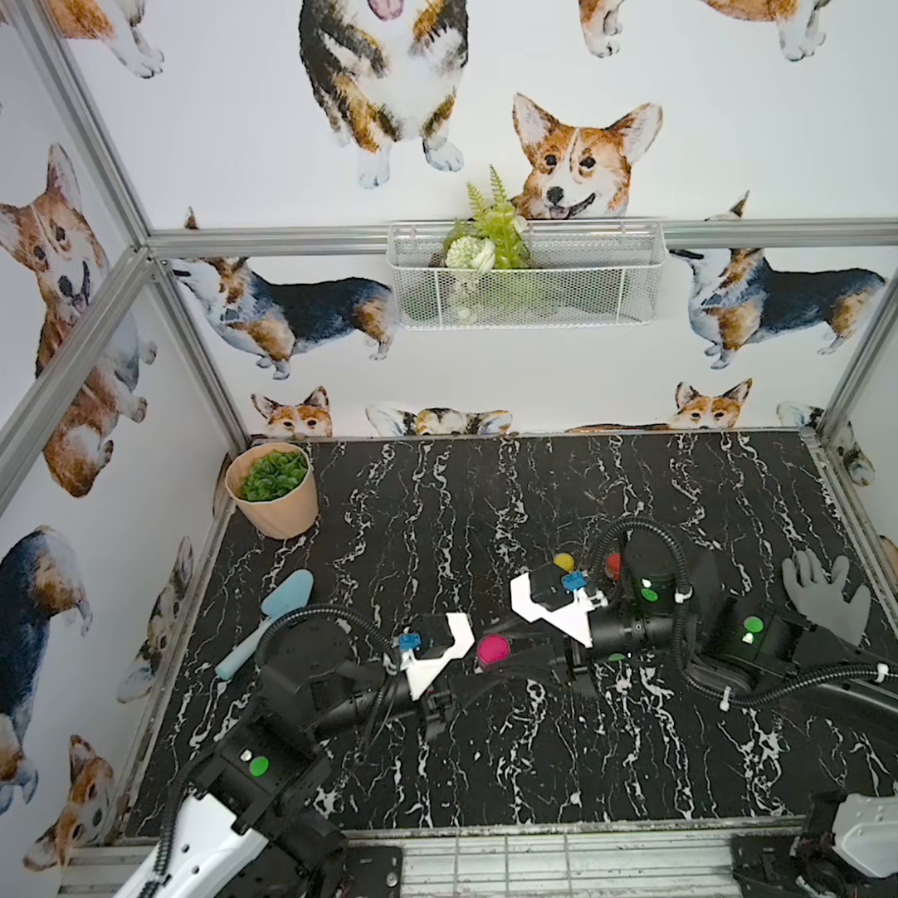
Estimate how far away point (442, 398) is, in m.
1.237
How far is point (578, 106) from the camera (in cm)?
83.8
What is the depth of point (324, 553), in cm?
107.5
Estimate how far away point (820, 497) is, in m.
1.140
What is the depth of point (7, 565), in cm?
67.0
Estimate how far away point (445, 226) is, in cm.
89.7
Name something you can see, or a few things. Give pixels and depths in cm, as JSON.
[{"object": "beige pot with green plant", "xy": [270, 483], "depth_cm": 101.7}, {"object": "green fern plant", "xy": [491, 238], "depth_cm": 83.9}]
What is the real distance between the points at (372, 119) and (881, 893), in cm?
117.0
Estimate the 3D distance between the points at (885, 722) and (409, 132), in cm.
88.2
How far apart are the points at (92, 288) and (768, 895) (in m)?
1.157
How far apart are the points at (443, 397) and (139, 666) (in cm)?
68.7
